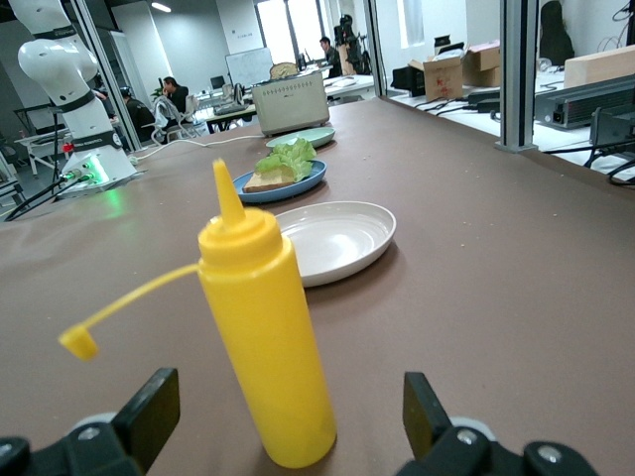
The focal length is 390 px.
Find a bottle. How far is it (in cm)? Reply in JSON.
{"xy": [248, 265], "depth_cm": 16.6}
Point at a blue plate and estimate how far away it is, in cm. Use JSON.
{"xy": [279, 193], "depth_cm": 66.7}
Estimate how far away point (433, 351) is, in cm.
28.6
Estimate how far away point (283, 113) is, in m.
1.31
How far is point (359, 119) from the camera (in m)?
1.32
